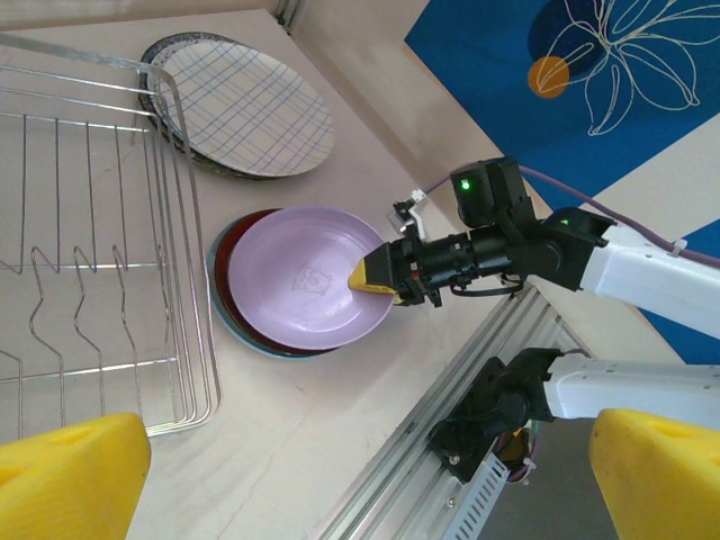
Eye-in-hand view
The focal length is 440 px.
For the next grasp on the rack located at (106, 332), shift left or shift right?
Answer: Left.
find the forward offset of the rack located at (106, 332) from the fingertips along the gripper's axis
Answer in centimetres.
Answer: 30.1 cm.
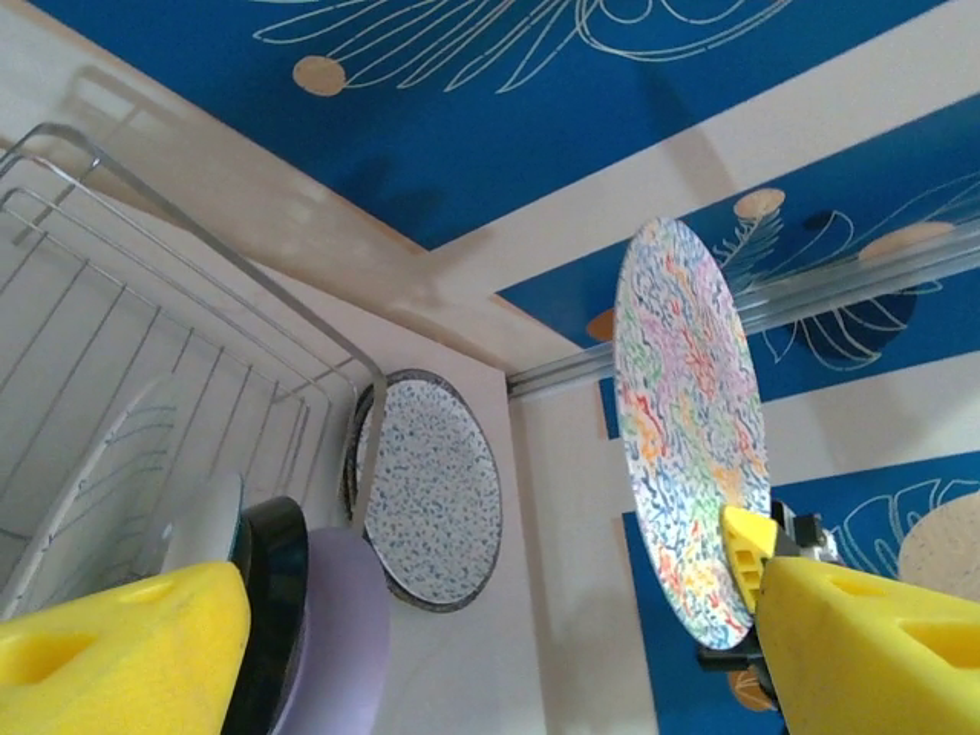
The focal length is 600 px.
For the next grasp on the dark plate located at (270, 555), shift left or shift right?
Answer: Left.
find the forward offset of the dark plate located at (270, 555) from the fingertips along the gripper's axis
Answer in centimetres.
Answer: 17.2 cm.
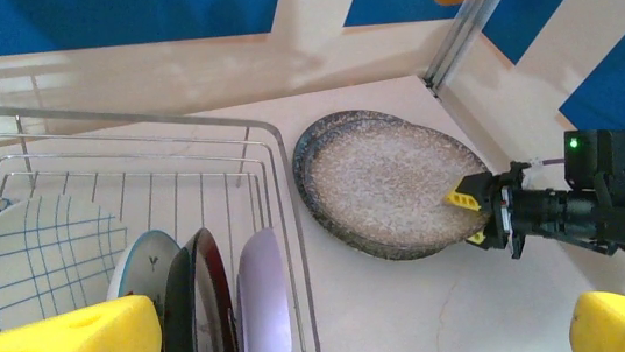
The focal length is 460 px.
For the next grasp on the small white plate located at (142, 269), shift left or shift right?
Answer: Left.
find the forward offset of the small white plate located at (142, 269) from the fingertips along the gripper's axis
Answer in centimetres.
Answer: 18.8 cm.
